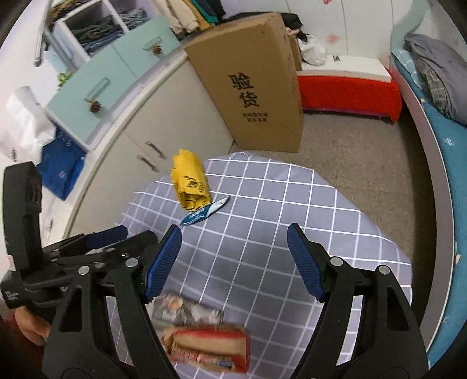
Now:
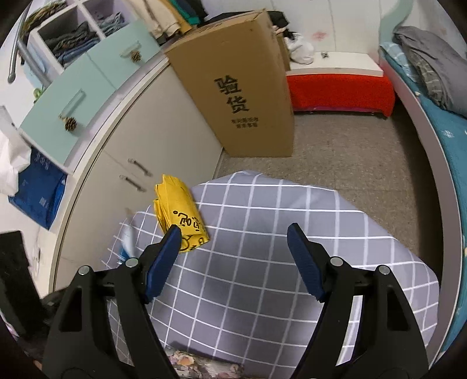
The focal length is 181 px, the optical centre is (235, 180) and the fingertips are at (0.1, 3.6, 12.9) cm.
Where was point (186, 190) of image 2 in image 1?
[198, 162]
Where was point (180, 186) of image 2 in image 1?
[193, 159]
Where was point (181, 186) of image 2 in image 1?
[194, 158]
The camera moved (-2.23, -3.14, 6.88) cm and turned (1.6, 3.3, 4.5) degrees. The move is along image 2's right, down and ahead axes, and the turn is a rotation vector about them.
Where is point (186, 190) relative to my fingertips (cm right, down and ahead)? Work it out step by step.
In image 1: (198, 162)
Lens distortion: small
Corrected for the turn = (198, 162) rotated by (-1.6, -3.3, -4.5) degrees = (186, 170)
Disparity in y = 170 - 190 = -20 px
Pixels from centre = 170 - 180 = -10 px
Depth = (focal length * move down - pixels from centre * move ahead) / disparity = (181 * (-3.14) - (-10) * 6.88) / (-20) = (-568.34 - (-68.8)) / (-20) = -499.54 / (-20) = 25.0 cm
Right of the camera: about -6.9 cm
Down from the camera: about 1.4 cm
From the fingertips = (right, down, depth) - fingertips = (-6.9, 1.4, 25.0) - (0.1, 3.6, 12.9) = (-7.0, -2.2, 12.1) cm
If I closed now, would that point be between the fingertips? no
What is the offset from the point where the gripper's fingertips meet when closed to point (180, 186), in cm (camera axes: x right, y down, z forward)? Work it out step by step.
In image 1: (193, 159)
Lens distortion: too large to triangulate
Depth by eye: about 23.1 cm
Right of the camera: about -7.3 cm
Down from the camera: about 0.9 cm
From the fingertips = (right, down, depth) - fingertips = (-7.3, 0.9, 23.1) - (0.1, 3.6, 12.9) = (-7.4, -2.7, 10.2) cm
If I closed now, would that point be between the fingertips? no
